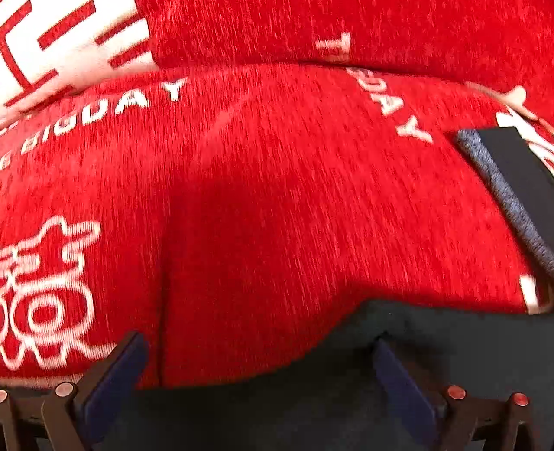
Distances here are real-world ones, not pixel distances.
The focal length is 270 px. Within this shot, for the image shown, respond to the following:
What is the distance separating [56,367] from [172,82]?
24.2 centimetres

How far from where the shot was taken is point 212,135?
0.19 m

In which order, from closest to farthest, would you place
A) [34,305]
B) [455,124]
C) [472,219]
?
[34,305] → [472,219] → [455,124]

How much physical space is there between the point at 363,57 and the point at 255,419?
0.28 meters

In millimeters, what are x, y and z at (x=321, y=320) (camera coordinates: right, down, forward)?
(23, 47, 126)

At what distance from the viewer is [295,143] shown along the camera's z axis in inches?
7.20

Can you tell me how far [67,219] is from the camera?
14.6cm

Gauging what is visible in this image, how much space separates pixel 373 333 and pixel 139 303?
123mm

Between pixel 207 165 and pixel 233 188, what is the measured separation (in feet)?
0.10

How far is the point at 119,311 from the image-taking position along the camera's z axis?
0.13 meters

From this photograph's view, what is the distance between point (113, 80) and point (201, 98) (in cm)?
10.8

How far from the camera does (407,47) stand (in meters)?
0.18

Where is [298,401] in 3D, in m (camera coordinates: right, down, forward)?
(0.010, 0.069, 0.089)

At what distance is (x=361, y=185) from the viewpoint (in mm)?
161

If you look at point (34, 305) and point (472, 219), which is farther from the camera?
point (472, 219)

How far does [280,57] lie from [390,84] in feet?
0.36

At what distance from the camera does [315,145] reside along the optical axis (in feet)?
0.59

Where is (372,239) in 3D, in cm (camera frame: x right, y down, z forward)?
(5.3, 0.7, 14.3)

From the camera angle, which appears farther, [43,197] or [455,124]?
[455,124]

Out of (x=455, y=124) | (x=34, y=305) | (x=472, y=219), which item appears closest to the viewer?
(x=34, y=305)

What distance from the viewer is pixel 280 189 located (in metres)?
0.17

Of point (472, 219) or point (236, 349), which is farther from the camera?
point (472, 219)

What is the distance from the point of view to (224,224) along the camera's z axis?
0.16 meters
